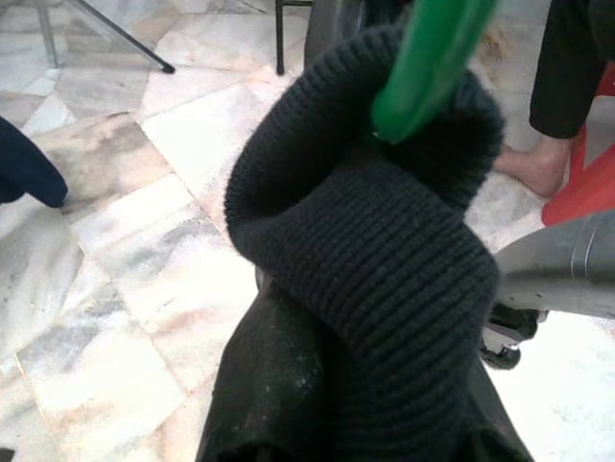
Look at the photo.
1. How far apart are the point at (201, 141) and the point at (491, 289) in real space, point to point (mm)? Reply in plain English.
Close to 1010 mm.
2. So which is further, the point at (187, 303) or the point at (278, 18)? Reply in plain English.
That's the point at (278, 18).
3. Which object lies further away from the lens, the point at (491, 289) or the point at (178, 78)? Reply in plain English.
The point at (178, 78), I'd say.
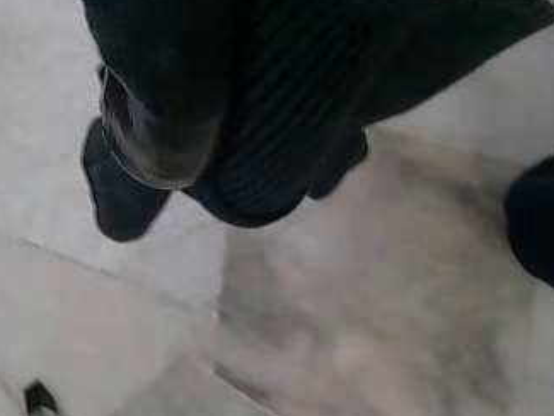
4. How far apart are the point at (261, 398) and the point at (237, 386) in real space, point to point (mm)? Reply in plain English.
Close to 26 mm.
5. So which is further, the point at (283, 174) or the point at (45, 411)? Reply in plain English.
That's the point at (45, 411).
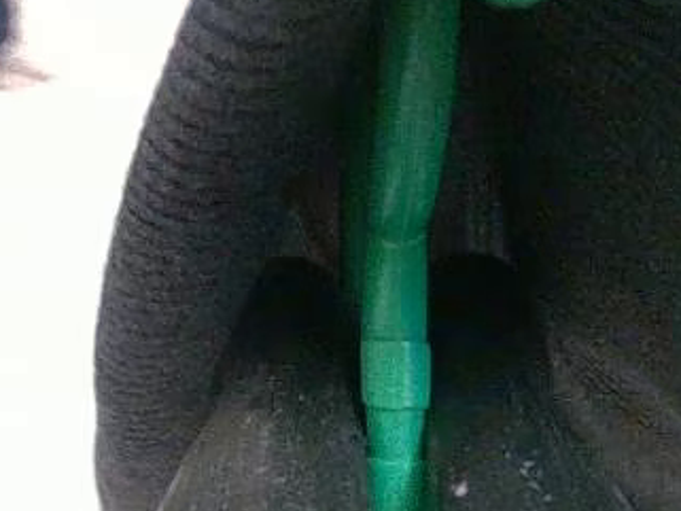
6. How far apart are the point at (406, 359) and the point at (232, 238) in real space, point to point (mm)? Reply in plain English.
Close to 17 mm.
